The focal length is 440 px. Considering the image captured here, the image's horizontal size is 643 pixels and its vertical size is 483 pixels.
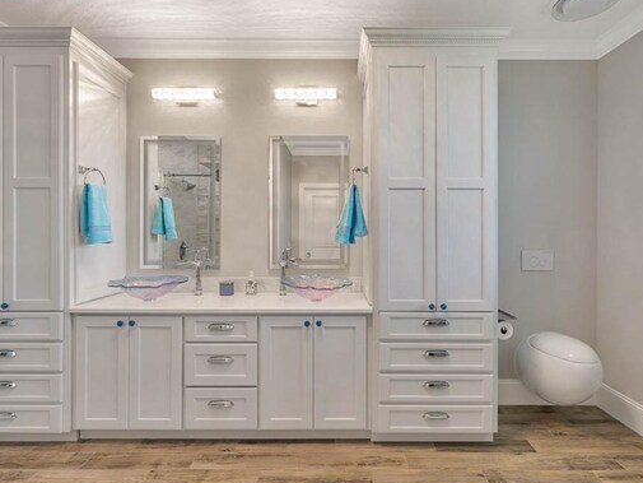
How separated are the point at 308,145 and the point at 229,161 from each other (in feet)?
1.92

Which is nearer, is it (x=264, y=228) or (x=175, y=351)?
(x=175, y=351)

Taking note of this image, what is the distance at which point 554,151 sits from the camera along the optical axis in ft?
10.1

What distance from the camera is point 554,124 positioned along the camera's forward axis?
3.08m

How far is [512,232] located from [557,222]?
0.33 m

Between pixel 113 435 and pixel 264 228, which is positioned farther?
pixel 264 228

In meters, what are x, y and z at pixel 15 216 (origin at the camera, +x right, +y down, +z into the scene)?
(-1.76, -0.15, 2.64)

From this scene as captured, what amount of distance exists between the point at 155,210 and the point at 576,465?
3.11 meters

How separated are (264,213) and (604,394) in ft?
8.98

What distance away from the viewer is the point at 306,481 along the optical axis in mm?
2230

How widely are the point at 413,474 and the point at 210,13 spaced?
2932mm

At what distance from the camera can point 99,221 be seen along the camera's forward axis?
2727mm

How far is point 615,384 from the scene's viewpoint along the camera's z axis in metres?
2.87

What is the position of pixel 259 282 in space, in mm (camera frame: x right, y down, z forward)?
(-447, 295, 3207)

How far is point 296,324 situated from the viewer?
2.60 metres

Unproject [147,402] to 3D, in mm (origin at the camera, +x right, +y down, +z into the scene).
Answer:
(-1017, 940, 2628)

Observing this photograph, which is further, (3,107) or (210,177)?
(210,177)

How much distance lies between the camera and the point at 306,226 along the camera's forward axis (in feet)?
10.5

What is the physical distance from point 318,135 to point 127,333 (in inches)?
70.6

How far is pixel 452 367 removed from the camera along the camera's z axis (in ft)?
8.30

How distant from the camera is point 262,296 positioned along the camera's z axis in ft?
9.94
